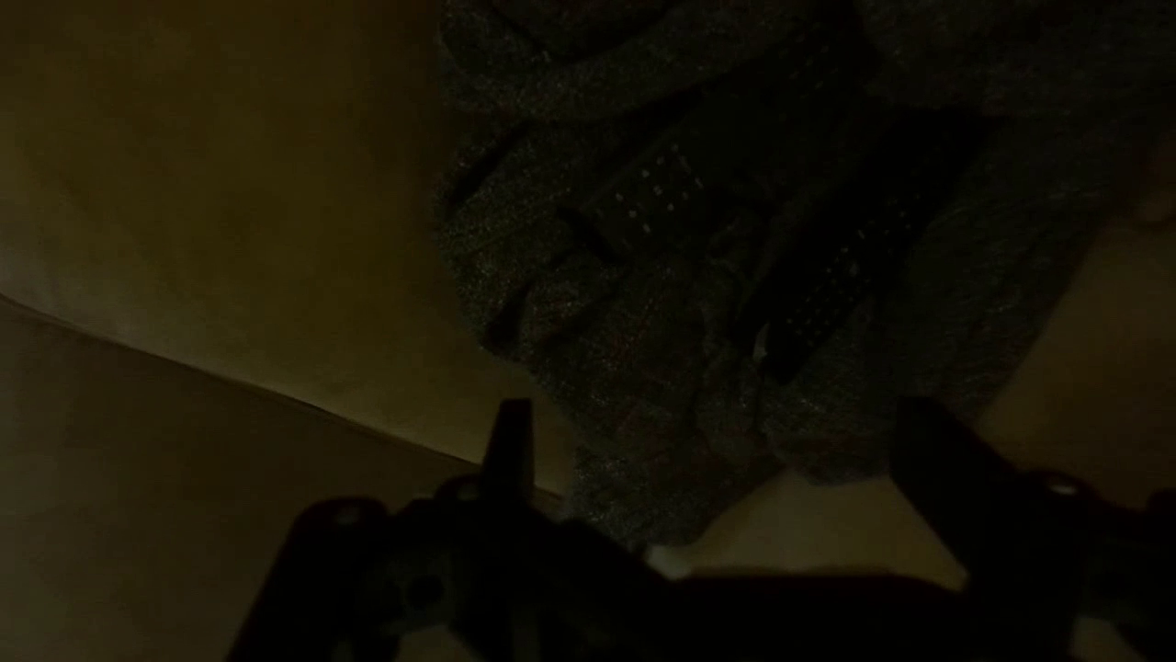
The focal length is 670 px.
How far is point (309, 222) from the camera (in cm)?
42.5
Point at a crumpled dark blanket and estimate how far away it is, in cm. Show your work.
Position in the image: (635, 340)
Opposite edges: (455, 273), (1073, 273)
Size in pixels = 1073 - 455 = 618 px
Physical size: about 32.2 cm
Distance = focal length * physical size / size in pixels = 670 * 32.2 / 618 = 34.9 cm
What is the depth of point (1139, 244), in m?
0.333
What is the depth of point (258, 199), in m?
0.417
